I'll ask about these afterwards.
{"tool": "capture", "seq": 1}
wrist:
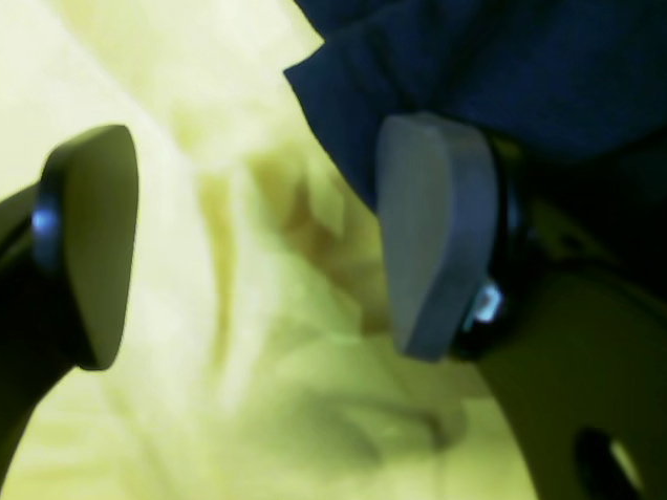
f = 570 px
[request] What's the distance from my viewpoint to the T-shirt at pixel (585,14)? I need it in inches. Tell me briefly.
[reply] About 5.2 inches from the camera.
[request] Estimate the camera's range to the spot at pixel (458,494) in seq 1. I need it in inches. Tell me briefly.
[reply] Around 7.9 inches.
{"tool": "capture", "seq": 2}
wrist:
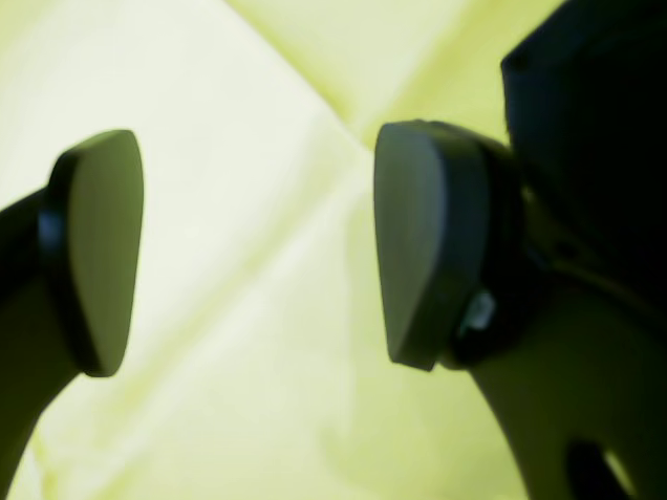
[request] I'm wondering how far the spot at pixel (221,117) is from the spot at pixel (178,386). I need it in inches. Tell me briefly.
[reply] approx 4.6 inches
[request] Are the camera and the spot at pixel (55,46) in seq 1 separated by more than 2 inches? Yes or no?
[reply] yes
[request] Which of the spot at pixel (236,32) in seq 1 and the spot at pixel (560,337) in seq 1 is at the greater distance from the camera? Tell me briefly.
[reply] Farther: the spot at pixel (236,32) in seq 1
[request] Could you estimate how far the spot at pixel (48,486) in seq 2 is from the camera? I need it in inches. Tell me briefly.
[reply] I'd say 12.1 inches.
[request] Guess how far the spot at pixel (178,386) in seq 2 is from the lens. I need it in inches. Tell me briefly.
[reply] About 9.8 inches.
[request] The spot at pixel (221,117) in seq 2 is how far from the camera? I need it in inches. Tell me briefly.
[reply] The depth is 9.2 inches.
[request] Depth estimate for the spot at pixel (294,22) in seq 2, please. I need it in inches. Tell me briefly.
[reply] Somewhere near 8.3 inches.
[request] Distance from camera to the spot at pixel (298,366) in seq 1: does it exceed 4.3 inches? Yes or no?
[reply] yes
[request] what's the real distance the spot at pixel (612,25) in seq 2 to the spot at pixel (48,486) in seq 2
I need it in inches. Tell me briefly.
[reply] Approximately 13.2 inches.
